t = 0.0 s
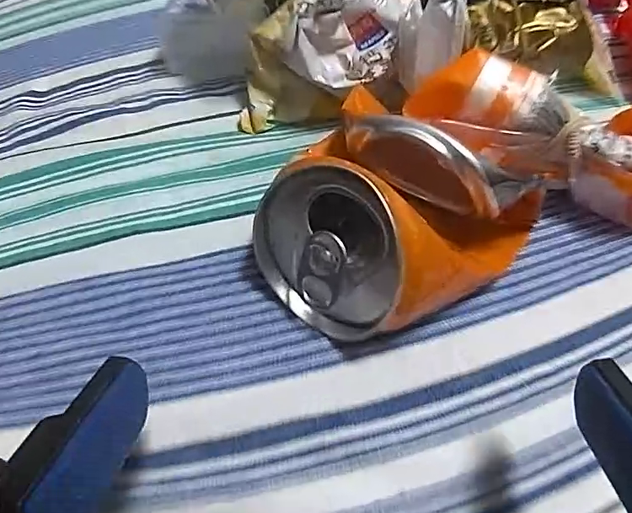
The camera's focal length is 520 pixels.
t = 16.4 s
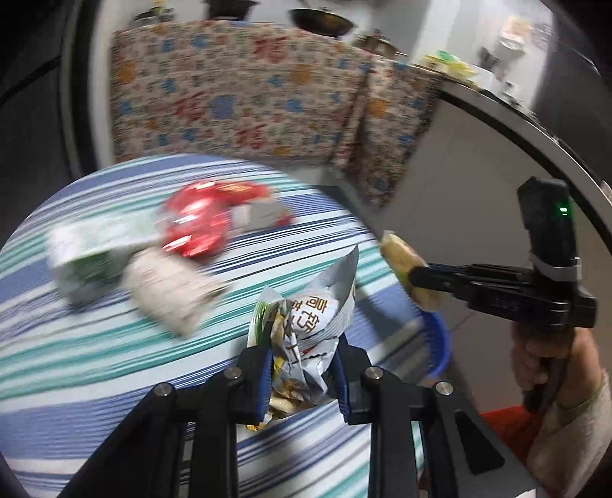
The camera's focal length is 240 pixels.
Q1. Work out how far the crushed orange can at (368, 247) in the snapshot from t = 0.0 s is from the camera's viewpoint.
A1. 5.7 inches

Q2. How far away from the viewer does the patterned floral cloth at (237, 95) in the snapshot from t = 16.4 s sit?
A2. 25.1 inches

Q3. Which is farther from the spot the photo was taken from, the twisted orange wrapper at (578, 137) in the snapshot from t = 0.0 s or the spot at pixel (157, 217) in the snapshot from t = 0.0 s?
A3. the spot at pixel (157, 217) in the snapshot from t = 0.0 s

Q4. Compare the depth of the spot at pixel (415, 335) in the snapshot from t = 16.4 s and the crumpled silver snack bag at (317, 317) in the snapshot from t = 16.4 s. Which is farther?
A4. the spot at pixel (415, 335) in the snapshot from t = 16.4 s

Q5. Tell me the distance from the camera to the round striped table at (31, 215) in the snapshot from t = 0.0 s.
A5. 8.0 inches

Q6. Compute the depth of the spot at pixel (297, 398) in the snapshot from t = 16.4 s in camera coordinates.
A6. 3.5 inches

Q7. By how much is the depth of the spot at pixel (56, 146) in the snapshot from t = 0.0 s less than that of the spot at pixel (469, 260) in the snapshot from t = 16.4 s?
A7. 13.4 inches

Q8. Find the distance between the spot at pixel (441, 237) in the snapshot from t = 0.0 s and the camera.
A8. 6.2 inches

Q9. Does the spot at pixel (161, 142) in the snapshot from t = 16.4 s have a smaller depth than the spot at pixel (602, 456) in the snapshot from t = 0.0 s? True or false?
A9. false

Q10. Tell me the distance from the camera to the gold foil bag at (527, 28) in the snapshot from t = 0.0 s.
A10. 7.2 inches

